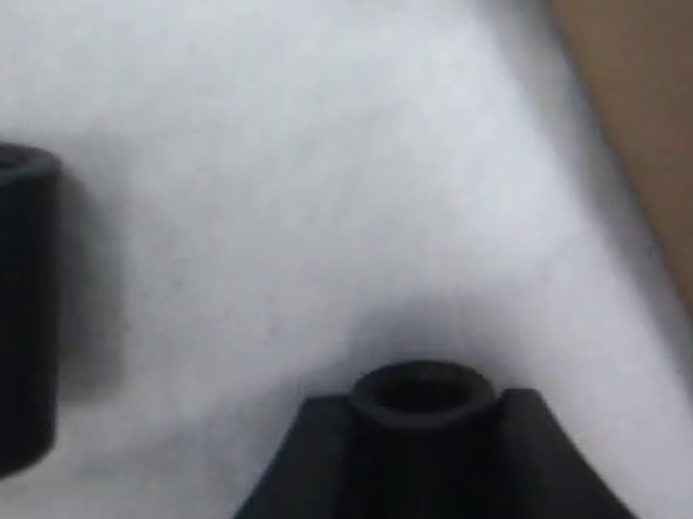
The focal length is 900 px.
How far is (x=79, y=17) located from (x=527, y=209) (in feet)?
0.20

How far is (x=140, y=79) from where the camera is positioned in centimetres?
10.6

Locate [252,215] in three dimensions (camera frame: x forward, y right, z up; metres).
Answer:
(0.115, -0.012, 0.006)

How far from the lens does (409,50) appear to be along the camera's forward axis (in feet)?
0.36

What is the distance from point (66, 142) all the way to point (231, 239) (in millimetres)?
23

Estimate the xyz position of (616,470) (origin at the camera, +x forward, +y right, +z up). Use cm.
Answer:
(14.0, 4.2, -3.3)

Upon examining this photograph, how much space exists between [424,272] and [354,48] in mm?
32

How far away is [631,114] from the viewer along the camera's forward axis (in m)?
0.10

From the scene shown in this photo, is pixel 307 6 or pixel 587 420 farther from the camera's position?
pixel 587 420

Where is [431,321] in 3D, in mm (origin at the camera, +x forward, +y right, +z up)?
(125, 12, -9)

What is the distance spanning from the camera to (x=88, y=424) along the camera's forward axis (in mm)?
123

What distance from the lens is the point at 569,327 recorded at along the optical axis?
0.422 feet

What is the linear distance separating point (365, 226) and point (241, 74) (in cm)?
2.6

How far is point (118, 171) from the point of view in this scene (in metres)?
0.11

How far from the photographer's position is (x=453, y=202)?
11.9 cm

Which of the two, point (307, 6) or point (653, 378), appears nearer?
point (307, 6)

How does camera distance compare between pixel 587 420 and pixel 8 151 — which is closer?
pixel 8 151

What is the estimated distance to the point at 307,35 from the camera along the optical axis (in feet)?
0.35

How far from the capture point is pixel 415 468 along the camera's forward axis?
4.12 inches
